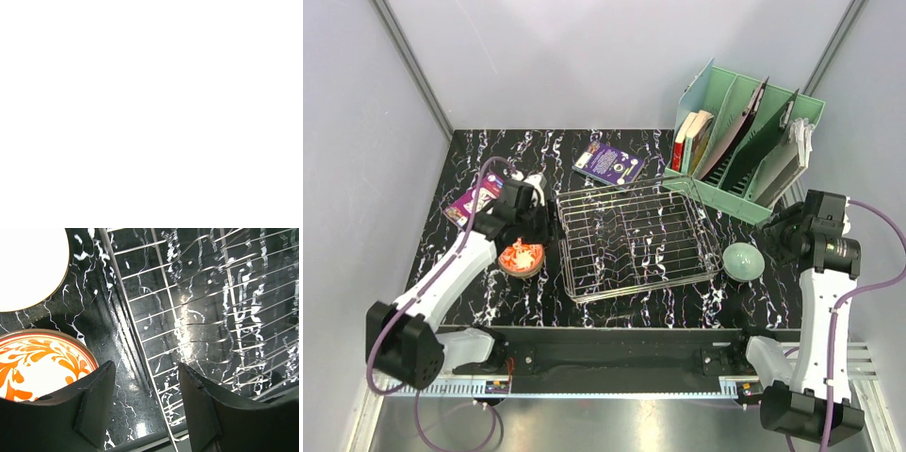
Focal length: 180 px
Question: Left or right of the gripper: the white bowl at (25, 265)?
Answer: Left.

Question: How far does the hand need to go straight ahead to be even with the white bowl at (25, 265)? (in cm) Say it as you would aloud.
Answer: Seven centimetres.

